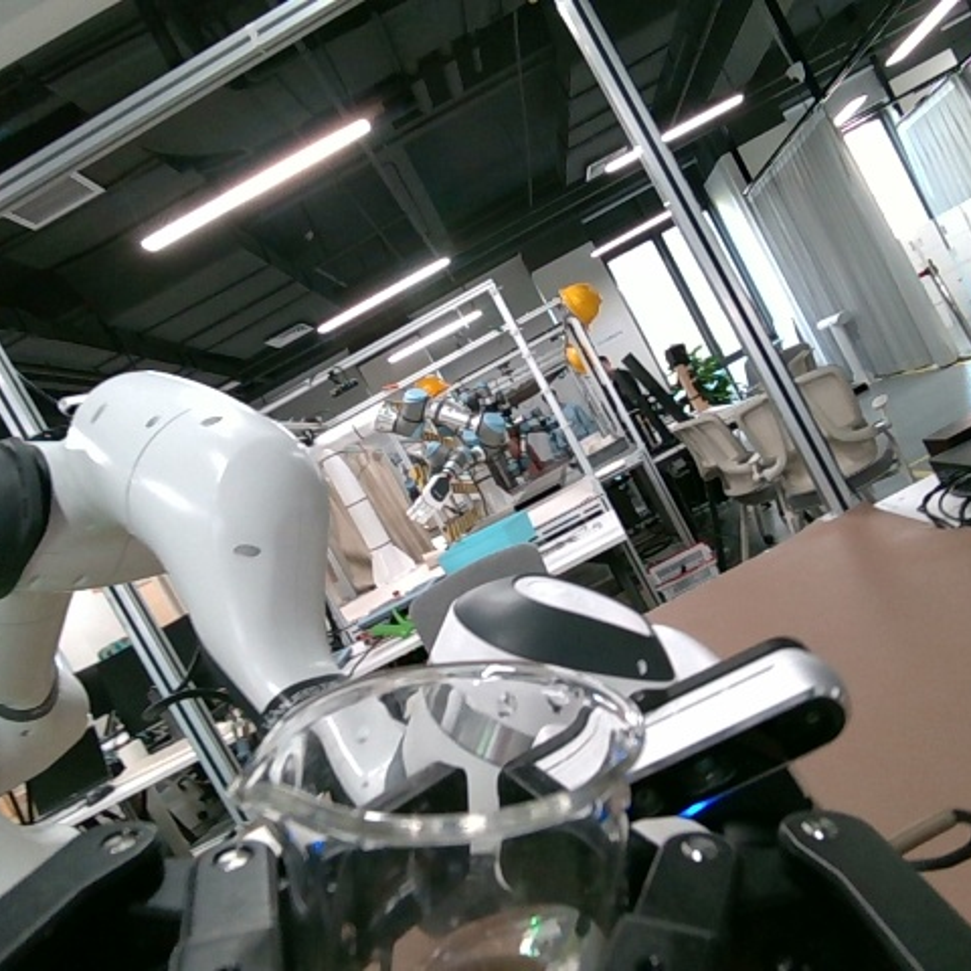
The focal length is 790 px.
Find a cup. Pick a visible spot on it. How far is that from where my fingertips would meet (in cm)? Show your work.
Where the fingertips would meet: at (488, 773), depth ≈ 16.4 cm
Cup: at (444, 800), depth ≈ 13.8 cm
Forward = object depth − fingertip depth = 13.8 − 16.4 = -2.6 cm
Right of the fingertips ≈ -0.6 cm
Down from the fingertips ≈ -0.5 cm
Distance = √(forward² + right² + down²) = √((-2.6)² + (-0.6)² + (-0.5)²) = 2.7 cm
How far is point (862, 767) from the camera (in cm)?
61.3
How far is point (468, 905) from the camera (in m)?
0.105
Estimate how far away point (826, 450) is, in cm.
128.1
